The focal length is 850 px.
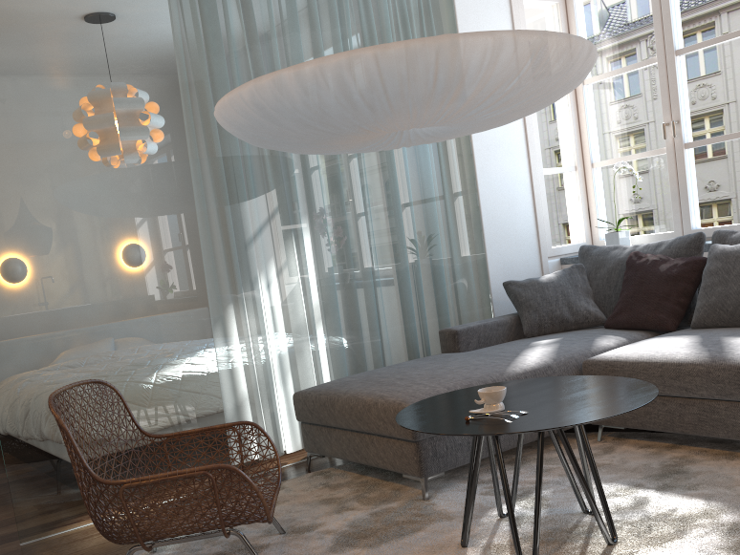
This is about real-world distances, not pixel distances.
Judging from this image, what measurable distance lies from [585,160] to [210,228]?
106 inches

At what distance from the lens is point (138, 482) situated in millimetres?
2557

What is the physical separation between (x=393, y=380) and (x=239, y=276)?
0.97 meters

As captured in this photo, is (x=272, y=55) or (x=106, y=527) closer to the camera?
(x=106, y=527)

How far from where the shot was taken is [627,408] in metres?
2.44

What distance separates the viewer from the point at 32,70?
371cm

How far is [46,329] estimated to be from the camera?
366 centimetres

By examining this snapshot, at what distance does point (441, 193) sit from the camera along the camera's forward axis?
16.3ft

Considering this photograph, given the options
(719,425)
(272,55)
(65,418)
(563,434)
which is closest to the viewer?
(563,434)

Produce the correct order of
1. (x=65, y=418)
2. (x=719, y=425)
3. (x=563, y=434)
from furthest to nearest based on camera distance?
(x=719, y=425)
(x=65, y=418)
(x=563, y=434)

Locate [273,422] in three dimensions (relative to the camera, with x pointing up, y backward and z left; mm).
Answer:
(-739, -4257, 489)

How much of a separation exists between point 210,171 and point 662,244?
239 centimetres

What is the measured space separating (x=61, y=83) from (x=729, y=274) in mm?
3147

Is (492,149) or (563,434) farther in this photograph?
(492,149)

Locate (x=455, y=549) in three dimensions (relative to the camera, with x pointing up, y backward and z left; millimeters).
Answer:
(-904, -2743, -285)

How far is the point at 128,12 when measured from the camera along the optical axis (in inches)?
156

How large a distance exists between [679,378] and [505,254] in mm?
1925

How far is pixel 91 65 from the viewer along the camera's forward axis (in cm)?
385

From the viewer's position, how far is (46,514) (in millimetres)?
3606

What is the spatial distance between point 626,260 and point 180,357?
2.45m

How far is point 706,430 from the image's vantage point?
3.36 meters

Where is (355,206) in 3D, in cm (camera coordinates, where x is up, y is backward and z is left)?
(38, -461, 8)

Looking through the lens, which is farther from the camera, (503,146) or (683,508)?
(503,146)
